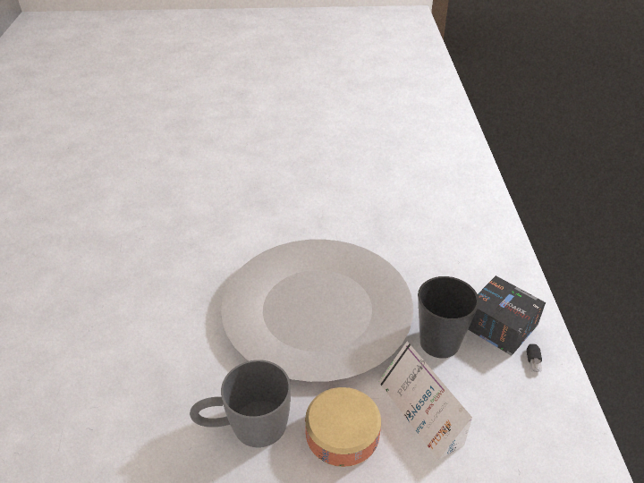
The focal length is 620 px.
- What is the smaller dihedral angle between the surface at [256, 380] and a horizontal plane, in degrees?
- Approximately 85 degrees.
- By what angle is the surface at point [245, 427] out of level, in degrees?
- Approximately 86 degrees.
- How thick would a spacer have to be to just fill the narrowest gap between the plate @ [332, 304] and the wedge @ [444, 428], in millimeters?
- Approximately 12 mm.
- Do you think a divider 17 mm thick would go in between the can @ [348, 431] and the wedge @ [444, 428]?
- Yes.
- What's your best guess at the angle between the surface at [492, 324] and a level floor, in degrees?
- Approximately 89 degrees.
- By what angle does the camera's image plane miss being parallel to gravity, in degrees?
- Approximately 42 degrees.
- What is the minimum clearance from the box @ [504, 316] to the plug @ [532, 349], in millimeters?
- Approximately 9 mm.
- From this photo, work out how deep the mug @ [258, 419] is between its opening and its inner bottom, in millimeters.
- Approximately 68 mm.
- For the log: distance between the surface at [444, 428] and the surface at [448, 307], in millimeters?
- Approximately 173 mm.
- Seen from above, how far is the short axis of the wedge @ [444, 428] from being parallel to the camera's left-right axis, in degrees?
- Approximately 29 degrees.
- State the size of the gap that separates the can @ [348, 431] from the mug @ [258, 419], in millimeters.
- Approximately 19 mm.
